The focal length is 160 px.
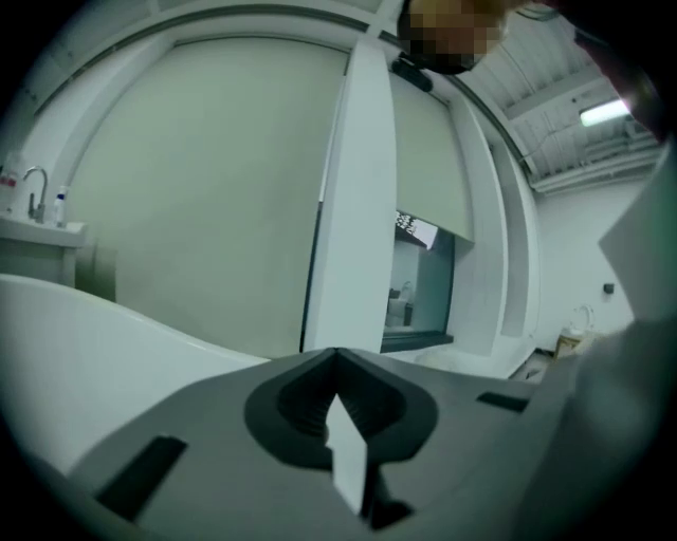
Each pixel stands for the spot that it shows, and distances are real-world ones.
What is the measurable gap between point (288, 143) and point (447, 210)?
2.992 feet

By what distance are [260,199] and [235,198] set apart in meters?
0.098

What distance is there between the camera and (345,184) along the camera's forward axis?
0.436 m

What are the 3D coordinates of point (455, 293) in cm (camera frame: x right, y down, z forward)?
(84.6, 17.4, 100.2)

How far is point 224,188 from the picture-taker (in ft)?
1.625

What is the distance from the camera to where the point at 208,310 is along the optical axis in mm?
459

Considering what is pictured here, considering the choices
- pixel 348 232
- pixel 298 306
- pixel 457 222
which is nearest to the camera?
pixel 348 232

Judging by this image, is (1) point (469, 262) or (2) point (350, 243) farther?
(1) point (469, 262)

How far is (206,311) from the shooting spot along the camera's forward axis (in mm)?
456

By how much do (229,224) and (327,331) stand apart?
499mm

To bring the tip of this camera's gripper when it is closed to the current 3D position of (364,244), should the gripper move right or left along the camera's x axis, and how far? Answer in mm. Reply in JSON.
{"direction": "right", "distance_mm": 67}

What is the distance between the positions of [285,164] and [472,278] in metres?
1.280

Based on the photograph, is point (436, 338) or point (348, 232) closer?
point (348, 232)

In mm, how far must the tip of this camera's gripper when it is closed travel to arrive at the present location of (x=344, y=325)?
352

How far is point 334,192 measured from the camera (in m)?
0.430

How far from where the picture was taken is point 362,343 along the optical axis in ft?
1.501

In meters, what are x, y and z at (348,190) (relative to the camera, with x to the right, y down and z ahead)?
(0.029, -0.230, 0.439)

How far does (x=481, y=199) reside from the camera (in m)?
0.842

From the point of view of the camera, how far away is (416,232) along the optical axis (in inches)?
38.48

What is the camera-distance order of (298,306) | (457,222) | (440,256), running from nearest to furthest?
(298,306) < (457,222) < (440,256)

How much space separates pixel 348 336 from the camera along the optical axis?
0.447 metres

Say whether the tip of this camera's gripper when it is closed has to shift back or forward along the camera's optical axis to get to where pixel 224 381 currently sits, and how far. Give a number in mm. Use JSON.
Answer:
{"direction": "back", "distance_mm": 56}

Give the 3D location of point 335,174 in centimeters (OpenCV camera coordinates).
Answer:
(-0.8, -28.3, 43.7)

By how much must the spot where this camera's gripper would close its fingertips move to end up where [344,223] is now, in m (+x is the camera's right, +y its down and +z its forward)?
(0.008, -0.182, 0.328)

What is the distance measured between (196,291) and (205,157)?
1.789ft

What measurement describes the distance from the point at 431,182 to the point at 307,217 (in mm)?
712

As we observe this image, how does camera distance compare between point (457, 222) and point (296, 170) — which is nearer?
point (296, 170)
